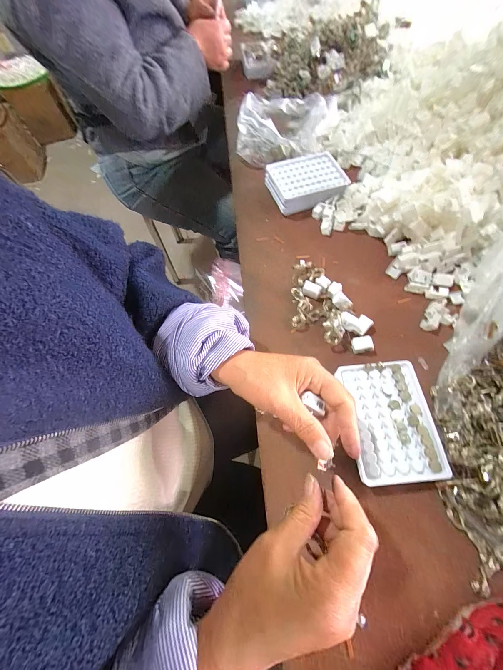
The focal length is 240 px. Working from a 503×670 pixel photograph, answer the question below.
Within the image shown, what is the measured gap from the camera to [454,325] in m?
0.360

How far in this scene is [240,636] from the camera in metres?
0.162

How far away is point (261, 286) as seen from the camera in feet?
1.336

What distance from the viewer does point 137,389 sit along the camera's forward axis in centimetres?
23.6

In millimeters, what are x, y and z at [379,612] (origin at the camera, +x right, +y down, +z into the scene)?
(128, 276, 244)

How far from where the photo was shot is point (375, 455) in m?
0.274

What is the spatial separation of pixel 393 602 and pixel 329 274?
0.407 metres

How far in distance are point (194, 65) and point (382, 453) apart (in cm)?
87.0

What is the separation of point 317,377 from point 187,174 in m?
0.793

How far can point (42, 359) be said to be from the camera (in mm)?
174

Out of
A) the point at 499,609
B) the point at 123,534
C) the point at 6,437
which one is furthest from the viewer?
the point at 499,609

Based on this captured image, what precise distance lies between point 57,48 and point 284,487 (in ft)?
2.808

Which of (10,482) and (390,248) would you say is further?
(390,248)

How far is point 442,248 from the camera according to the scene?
15.32 inches

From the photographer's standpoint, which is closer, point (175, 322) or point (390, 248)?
point (175, 322)

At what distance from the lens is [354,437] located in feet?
0.716

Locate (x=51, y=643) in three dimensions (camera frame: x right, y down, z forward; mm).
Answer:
(-117, 180, 143)

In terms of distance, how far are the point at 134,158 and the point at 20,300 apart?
0.747 metres

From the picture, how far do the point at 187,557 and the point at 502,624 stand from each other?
0.303 meters

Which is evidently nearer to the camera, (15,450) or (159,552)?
(15,450)

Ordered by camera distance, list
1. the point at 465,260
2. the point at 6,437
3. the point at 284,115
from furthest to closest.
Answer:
the point at 284,115 > the point at 465,260 > the point at 6,437

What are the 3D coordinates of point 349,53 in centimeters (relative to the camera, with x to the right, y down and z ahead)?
(22.0, -63.1, 55.0)

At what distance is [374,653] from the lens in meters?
0.231
